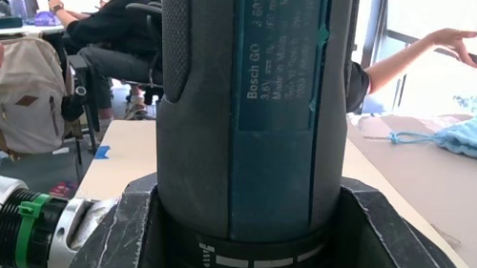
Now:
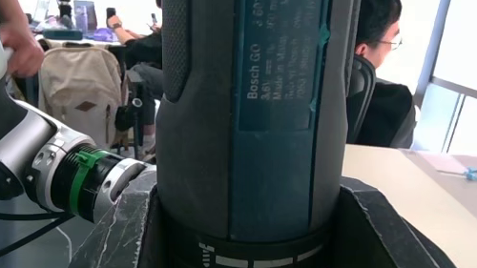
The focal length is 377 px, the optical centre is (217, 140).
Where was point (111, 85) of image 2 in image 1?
[51, 75]
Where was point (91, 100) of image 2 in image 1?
[31, 94]
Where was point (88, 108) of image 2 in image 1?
[29, 102]
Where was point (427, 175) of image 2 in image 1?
[353, 145]
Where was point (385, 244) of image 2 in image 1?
on the gripper
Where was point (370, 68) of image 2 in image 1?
hidden
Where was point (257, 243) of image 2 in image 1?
on the gripper
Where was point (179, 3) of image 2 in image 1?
on the gripper
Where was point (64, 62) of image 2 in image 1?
out of view
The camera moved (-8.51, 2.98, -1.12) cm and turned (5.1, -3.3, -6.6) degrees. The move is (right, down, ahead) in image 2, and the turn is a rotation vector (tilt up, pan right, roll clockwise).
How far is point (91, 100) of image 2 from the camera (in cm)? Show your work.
Same point in image 1: (31, 94)
Lens distortion: small
Without the rotation = (31, 94) rotated by (-5.1, 3.3, 6.6) degrees = (63, 109)
Parallax in x = 63 - 91 = -28 px
Pixels from centre = 63 - 217 = -154 px
Depth = (focal length · move right - pixels from centre · move ahead) / parallax = (377 · (-8.51) - (-154) · (-1.12)) / (-28) = (-3208.27 - 172.48) / (-28) = -3380.75 / (-28) = 120.7 cm
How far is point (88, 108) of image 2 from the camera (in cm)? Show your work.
Same point in image 1: (29, 102)
Lens distortion: small
Without the rotation = (29, 102) rotated by (-5.1, 3.3, 6.6) degrees = (60, 117)
Parallax in x = 60 - 88 = -28 px
Pixels from centre = 60 - 217 = -157 px
Depth = (focal length · move right - pixels from centre · move ahead) / parallax = (377 · (-8.51) - (-157) · (-1.12)) / (-28) = (-3208.27 - 175.84) / (-28) = -3384.11 / (-28) = 120.9 cm
